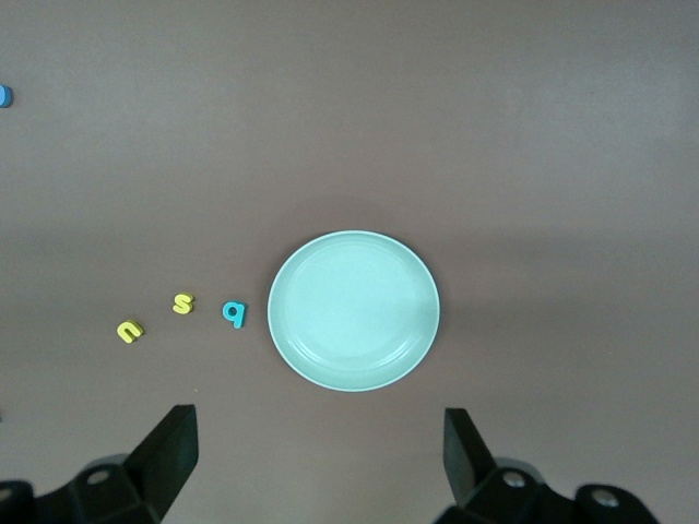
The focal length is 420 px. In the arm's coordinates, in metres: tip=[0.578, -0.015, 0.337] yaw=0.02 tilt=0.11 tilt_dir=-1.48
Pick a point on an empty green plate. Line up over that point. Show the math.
Empty green plate: pixel (353, 310)
Where the gripper would land: (337, 251)
Error right in the image ~ 0.018 m
Error up in the image ~ -0.072 m
Image right, in the arm's axes = (cos(yaw), sin(yaw)) = (cos(0.02), sin(0.02)) = (1.000, 0.020)
Image up, in the arm's axes = (-sin(yaw), cos(yaw)) = (-0.020, 1.000)
Move = error right * image right + error up * image up = 0.018 * (1.000, 0.020) + (-0.072) * (-0.020, 1.000) = (0.019, -0.072) m
Target = tip + move = (0.578, -0.015) + (0.019, -0.072) = (0.597, -0.087) m
Length of the move = sqrt(0.019**2 + (-0.072)**2) = 0.074 m
Already lined up (within 0.02 m)? 0.074 >= 0.02, so no
